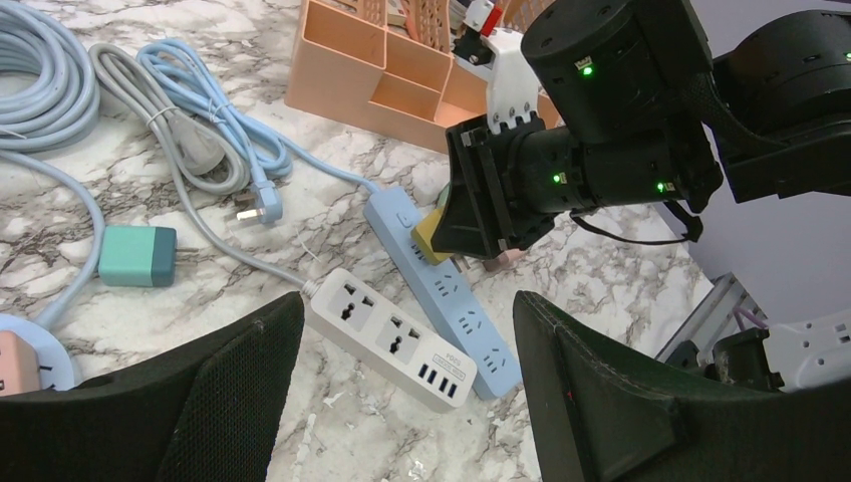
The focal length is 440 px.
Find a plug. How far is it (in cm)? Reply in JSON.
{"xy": [136, 263], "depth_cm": 31.0}
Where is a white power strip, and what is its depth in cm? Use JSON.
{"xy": [361, 321], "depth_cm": 36.5}
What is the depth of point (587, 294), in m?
0.553
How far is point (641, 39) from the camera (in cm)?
19.1
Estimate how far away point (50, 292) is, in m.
0.302
